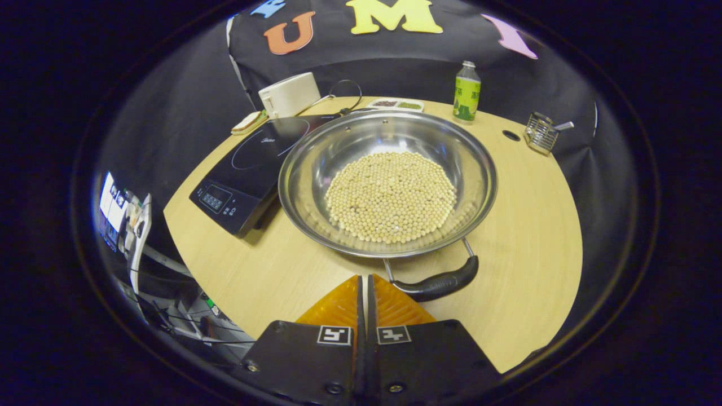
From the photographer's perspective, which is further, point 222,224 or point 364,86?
point 364,86

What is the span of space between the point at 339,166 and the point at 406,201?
12.7 cm

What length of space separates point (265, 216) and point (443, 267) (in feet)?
0.908

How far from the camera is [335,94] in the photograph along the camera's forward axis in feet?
1.988

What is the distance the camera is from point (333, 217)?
236 millimetres

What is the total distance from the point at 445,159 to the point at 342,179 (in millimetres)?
166

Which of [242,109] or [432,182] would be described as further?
[242,109]

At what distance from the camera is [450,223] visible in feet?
0.656

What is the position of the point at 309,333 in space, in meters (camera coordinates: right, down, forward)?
(-0.024, 0.065, 0.061)

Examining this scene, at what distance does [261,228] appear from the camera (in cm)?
25.8

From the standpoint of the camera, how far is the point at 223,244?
247 millimetres

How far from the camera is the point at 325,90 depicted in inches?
25.16

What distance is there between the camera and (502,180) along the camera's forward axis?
24.9 centimetres

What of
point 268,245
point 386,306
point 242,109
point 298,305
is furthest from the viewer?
point 242,109

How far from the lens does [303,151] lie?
248 millimetres

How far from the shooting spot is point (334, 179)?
27.4 centimetres

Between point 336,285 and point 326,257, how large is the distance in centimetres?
4.2

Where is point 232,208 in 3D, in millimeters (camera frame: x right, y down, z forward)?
(-198, 1, 225)

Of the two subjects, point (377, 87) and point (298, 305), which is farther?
point (377, 87)

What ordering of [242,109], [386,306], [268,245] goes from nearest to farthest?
[386,306] < [268,245] < [242,109]

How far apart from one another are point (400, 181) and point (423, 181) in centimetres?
3.4

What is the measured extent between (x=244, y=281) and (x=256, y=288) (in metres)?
0.027

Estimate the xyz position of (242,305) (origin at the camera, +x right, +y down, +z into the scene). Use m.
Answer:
(-0.172, 0.159, 0.180)
